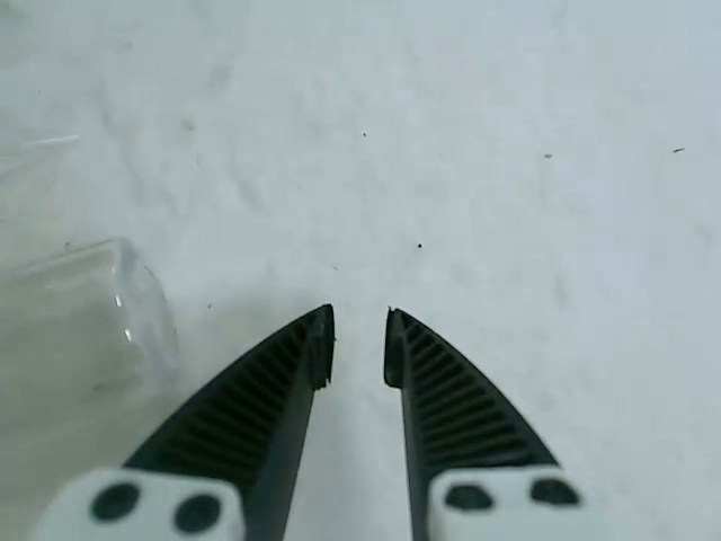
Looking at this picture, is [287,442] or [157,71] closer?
[287,442]

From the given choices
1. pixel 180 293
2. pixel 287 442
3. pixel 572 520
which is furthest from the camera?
pixel 180 293

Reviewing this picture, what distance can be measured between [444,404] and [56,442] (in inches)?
4.27

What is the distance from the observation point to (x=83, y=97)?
15.6 cm

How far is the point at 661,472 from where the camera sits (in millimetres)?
155

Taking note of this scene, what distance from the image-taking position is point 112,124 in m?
0.155

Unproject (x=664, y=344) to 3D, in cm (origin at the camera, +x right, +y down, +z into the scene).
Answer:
(9.4, 2.4, 16.3)

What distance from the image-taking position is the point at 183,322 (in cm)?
14.7

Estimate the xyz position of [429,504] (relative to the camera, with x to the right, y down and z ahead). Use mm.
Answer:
(9, 35, 76)

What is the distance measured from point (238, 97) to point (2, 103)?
70 mm

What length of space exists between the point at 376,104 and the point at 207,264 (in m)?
0.075

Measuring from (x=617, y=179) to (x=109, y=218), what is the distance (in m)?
0.162

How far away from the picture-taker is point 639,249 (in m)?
0.169

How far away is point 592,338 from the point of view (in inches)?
6.33

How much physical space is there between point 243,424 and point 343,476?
0.195ft

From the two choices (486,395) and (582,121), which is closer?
(486,395)

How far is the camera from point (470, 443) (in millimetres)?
91

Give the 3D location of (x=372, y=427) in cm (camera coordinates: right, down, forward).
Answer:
(0.0, 4.5, 14.7)

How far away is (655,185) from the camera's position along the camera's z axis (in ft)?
0.570

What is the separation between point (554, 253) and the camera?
0.541 feet

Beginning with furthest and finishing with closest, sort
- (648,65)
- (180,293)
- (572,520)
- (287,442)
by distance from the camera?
(648,65) → (180,293) → (287,442) → (572,520)

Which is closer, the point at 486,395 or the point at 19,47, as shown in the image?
the point at 486,395

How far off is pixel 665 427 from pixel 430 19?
153 mm
